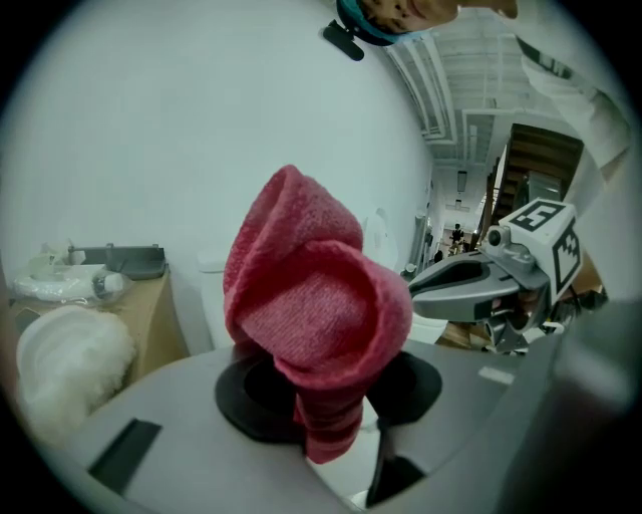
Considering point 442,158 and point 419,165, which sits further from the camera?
point 442,158

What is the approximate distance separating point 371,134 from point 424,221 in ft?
5.643

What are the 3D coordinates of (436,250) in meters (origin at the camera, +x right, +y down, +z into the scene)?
(4.883, -0.240, 5.580)

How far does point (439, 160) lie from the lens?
8.319ft

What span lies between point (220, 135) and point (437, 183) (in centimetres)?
486.1

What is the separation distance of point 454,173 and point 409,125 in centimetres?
258.3

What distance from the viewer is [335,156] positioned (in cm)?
74.6

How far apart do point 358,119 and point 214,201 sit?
3.327 feet

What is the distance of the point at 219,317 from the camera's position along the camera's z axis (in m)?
0.318

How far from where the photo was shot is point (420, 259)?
209.5 centimetres

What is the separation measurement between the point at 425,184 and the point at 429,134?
87.9cm

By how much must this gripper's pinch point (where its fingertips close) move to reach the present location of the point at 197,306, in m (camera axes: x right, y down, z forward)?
(-0.470, 0.133, 0.338)

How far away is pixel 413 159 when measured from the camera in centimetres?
163.8

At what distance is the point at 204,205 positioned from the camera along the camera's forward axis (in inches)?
16.11

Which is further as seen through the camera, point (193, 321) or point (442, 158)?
point (442, 158)

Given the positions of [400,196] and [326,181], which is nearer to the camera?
[326,181]

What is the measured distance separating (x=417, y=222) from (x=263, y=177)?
244.0 cm

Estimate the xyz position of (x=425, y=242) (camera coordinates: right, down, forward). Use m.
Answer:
(1.586, -0.210, 2.062)

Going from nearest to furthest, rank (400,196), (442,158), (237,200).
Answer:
(237,200) → (400,196) → (442,158)

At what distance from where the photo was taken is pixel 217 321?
0.316m

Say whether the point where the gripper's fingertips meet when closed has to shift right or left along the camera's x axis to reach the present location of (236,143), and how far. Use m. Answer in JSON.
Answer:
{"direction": "left", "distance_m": 0.313}

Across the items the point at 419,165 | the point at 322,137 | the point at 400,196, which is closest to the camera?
the point at 322,137

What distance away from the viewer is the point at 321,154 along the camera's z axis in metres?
0.682

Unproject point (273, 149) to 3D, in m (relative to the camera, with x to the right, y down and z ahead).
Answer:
(-0.197, -0.429, 0.517)

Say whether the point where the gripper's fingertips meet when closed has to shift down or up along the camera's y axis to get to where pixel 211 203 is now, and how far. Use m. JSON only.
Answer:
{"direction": "up", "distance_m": 0.230}

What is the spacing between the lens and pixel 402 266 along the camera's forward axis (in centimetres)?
212.8

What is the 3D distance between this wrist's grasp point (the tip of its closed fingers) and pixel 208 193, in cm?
55.2
